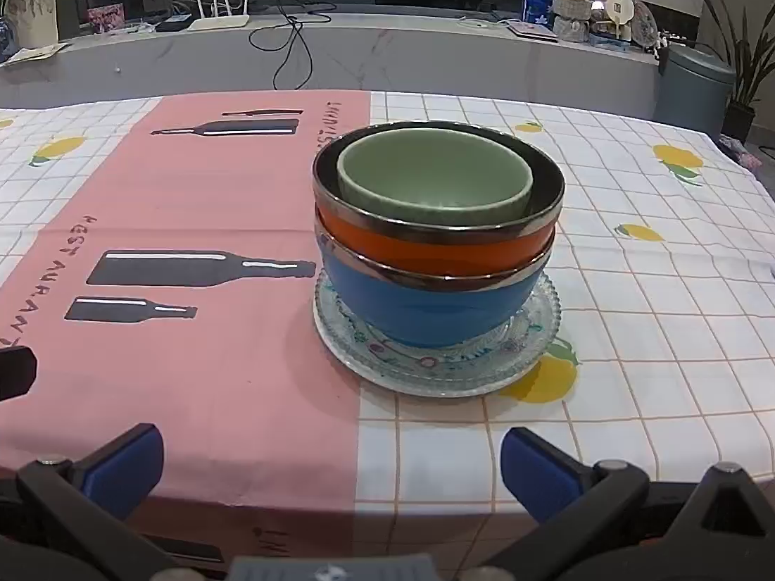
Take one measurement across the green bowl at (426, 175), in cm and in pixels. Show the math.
Real size ≈ 9.3 cm
Edge pixels: (338, 169), (531, 182)
Size in pixels = √((531 - 338)² + (182 - 169)²) = 193 px
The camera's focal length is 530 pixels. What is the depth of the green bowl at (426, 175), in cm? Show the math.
Depth = focal length × real size / size in pixels = 530 × 9.3 / 193 = 25.5 cm
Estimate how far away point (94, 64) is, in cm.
150.6
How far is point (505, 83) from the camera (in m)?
1.480
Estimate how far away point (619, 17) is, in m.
1.394
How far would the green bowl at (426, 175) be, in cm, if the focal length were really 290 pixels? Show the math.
Depth = focal length × real size / size in pixels = 290 × 9.3 / 193 = 14.0 cm
